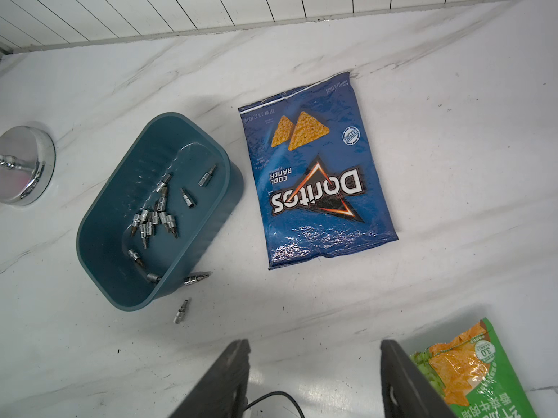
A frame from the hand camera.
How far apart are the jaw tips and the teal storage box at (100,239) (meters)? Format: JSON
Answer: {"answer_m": 0.428}
